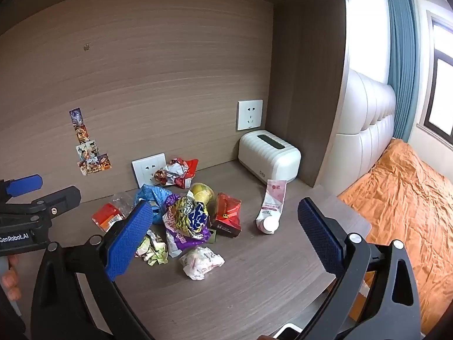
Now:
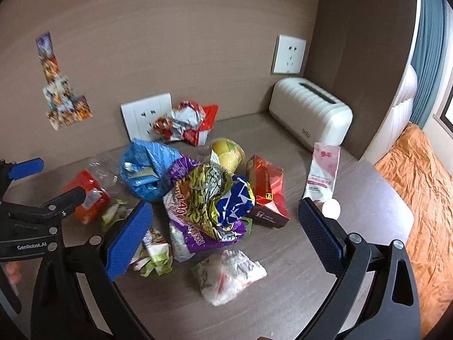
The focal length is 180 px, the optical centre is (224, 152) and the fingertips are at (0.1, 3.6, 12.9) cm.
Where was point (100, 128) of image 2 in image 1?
[117, 175]
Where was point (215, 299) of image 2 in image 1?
[191, 273]
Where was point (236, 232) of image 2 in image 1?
[203, 234]
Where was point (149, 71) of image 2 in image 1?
[149, 139]
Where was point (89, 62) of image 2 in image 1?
[110, 132]
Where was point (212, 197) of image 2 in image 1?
[188, 214]
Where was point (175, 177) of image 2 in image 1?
[168, 205]
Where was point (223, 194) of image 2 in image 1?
[192, 211]
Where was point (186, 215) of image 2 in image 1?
[174, 224]
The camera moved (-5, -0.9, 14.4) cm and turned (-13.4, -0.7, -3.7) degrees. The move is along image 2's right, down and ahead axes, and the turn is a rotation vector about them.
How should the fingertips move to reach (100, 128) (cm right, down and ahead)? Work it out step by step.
In image 1: (117, 175)
Lens distortion: too large to triangulate
Depth by eye: about 25.7 cm
Right of the camera: about -21.6 cm
Down from the camera: about -4.2 cm
Offset = (right, down, depth) - fingertips = (-21.6, -4.2, 25.7) - (0.1, 3.6, 12.9) = (-21.7, -7.8, 12.8) cm
Would closing now pinch that exact spot? no
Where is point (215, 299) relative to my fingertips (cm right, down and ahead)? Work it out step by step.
In image 1: (191, 273)
Lens distortion: large, but it has little effect on this depth
With the camera's turn undone = (191, 273) rotated by (13.4, 0.7, 3.7) degrees = (191, 217)
Parallax in y = 217 - 299 = -82 px
Pixels from centre = 217 - 152 = 65 px
Depth = (focal length * move down - pixels from centre * move ahead) / parallax = (180 * (-0.9) - 65 * 14.4) / (-82) = (-162 - 936) / (-82) = -1098 / (-82) = 13.4 cm
Right of the camera: about -0.8 cm
Down from the camera: about 14.6 cm
Offset = (right, down, depth) - fingertips = (-0.8, 14.6, 13.4) - (0.1, 3.6, 12.9) = (-0.9, 11.0, 0.5) cm
Would closing now pinch that exact spot? no
